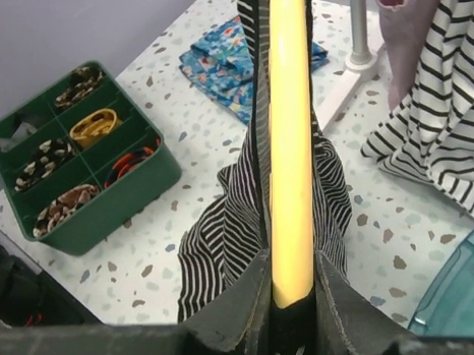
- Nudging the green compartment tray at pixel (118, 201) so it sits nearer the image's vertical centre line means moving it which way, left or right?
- right
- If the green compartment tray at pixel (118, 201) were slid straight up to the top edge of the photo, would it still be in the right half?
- no
